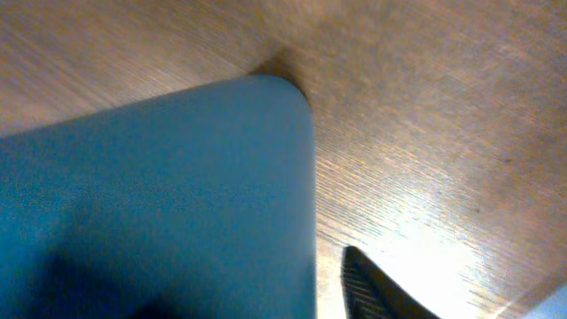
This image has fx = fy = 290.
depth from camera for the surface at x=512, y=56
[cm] roughly 15.9 cm
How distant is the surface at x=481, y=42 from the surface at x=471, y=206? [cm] roughly 10.4 cm
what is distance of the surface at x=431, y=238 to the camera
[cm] roughly 20.7 cm
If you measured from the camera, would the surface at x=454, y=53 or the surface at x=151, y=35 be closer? the surface at x=454, y=53
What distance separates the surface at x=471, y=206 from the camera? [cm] roughly 19.3 cm
